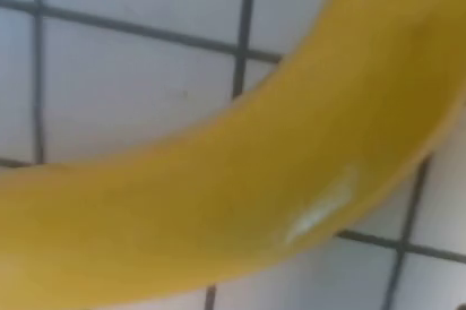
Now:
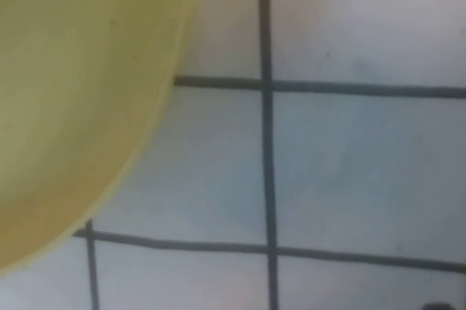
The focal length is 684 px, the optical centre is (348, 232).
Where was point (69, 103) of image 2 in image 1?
out of view
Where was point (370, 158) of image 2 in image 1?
out of view
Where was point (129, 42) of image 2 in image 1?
out of view
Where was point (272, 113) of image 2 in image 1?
out of view
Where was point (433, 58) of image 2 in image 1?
out of view
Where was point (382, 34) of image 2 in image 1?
out of view
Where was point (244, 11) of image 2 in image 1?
out of view
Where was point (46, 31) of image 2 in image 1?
out of view
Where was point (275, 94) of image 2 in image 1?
out of view
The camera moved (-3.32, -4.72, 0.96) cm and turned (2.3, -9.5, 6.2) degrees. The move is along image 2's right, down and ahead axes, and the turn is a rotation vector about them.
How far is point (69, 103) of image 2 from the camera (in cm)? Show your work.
In image 1: out of view, so can't triangulate
Depth ≈ 17.8 cm
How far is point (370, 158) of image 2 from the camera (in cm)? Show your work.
In image 1: out of view, so can't triangulate
Depth ≈ 16.8 cm
